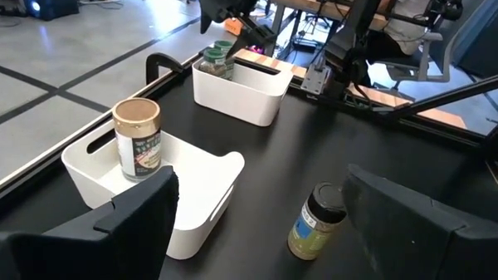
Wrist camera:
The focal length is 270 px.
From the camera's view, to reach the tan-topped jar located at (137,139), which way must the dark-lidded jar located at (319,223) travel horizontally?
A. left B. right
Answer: A
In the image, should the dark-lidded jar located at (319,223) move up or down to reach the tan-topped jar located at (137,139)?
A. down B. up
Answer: B
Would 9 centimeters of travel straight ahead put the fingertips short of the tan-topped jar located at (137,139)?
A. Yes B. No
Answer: A
